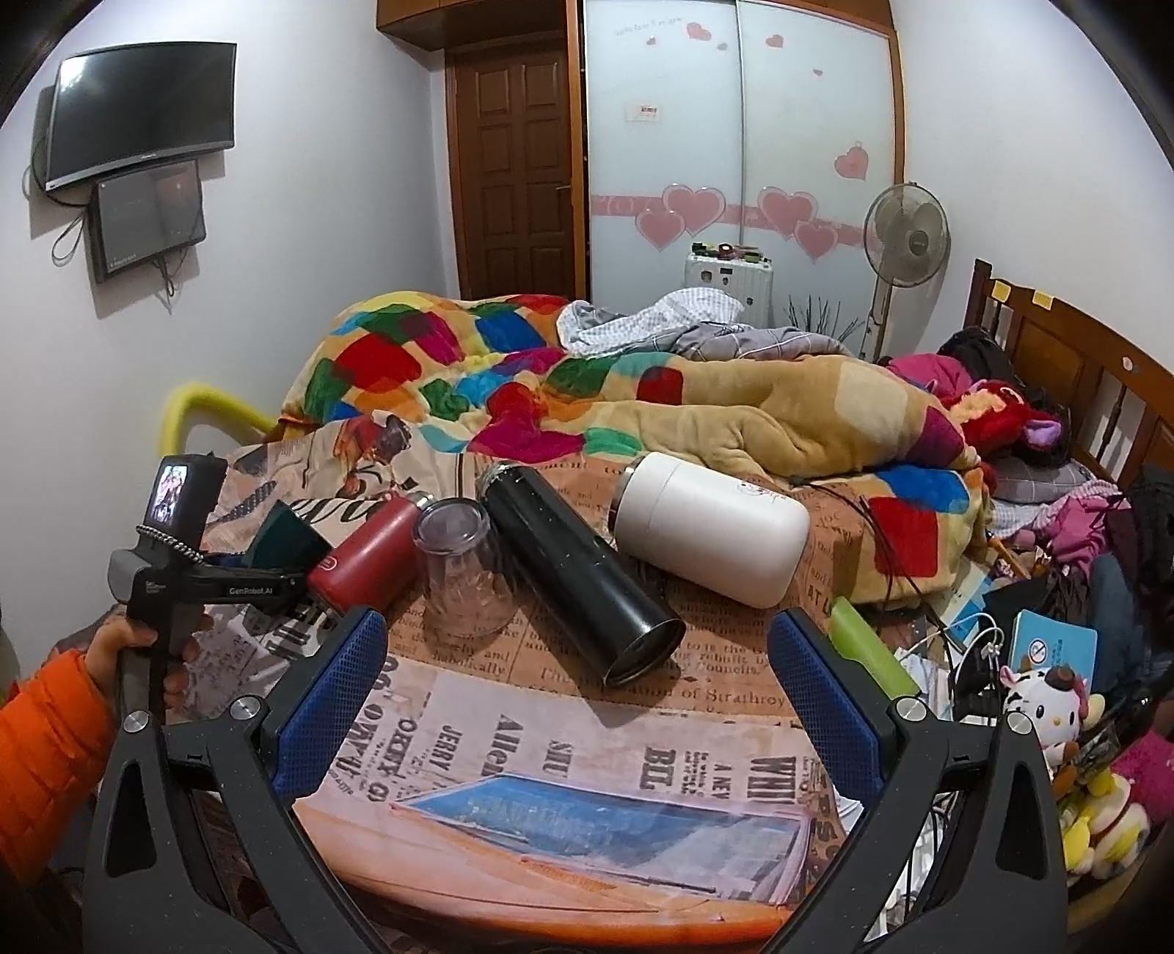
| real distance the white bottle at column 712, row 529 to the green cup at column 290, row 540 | 12.9 inches |
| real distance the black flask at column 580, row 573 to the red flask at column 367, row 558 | 6.2 inches |
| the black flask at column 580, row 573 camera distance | 11.1 inches |
